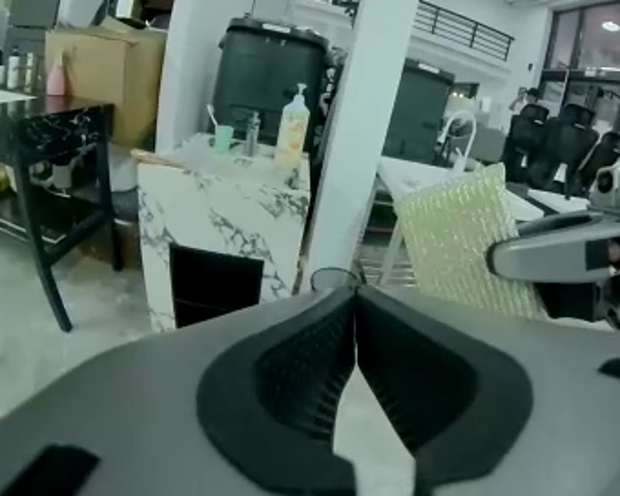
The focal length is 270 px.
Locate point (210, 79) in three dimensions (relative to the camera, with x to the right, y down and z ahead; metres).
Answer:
(-0.649, -0.990, 1.445)

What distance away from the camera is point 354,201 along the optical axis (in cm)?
120.7

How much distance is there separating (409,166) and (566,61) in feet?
23.59

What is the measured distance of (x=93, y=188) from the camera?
1.36 metres

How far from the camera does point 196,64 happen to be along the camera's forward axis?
1188mm

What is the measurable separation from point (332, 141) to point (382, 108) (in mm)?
246

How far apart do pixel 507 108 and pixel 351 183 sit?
7.09 metres

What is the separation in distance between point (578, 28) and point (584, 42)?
45.5 centimetres

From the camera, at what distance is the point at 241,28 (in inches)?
40.26

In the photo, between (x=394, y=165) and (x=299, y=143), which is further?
(x=394, y=165)

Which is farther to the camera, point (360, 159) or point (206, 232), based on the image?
point (360, 159)

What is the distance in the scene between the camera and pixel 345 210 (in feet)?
4.04

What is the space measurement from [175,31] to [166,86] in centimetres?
26.7

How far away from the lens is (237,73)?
3.795ft

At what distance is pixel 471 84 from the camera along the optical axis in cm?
543.8

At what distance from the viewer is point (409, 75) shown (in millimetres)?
1158

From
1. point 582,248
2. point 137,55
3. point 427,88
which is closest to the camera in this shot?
point 582,248

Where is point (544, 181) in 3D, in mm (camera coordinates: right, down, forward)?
(2033, -445, 1869)

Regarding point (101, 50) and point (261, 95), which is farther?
point (261, 95)

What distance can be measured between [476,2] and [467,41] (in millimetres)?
1042

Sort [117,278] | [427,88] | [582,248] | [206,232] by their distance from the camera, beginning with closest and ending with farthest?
[582,248] < [206,232] < [427,88] < [117,278]

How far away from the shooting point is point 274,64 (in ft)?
3.72

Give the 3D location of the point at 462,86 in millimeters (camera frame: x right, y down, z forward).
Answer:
(3893, -3916, 5482)
